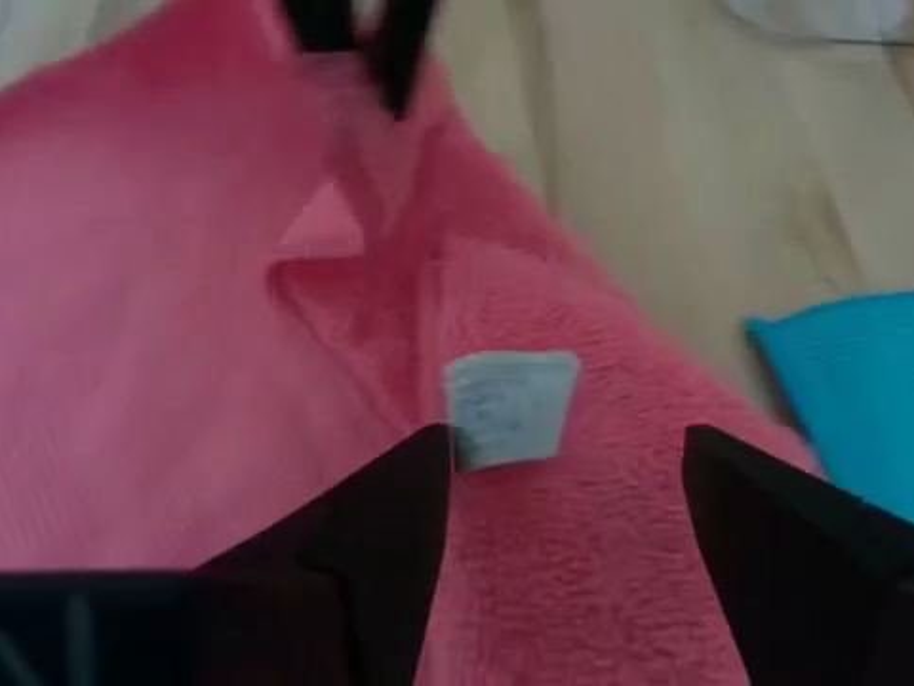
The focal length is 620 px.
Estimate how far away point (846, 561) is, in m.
0.063
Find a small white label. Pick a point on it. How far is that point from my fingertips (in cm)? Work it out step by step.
Where the fingertips would meet: at (578, 456), depth ≈ 11.0 cm
Small white label: at (511, 404), depth ≈ 11.8 cm
Ahead = object depth - fingertip depth = 11.8 - 11.0 = 0.8 cm
Right of the fingertips ≈ -1.2 cm
Down from the fingertips ≈ -0.8 cm
Distance = √(ahead² + right² + down²) = √(0.8² + (-1.2)² + (-0.8)²) = 1.6 cm
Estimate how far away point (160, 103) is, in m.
0.177
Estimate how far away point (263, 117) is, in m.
0.179
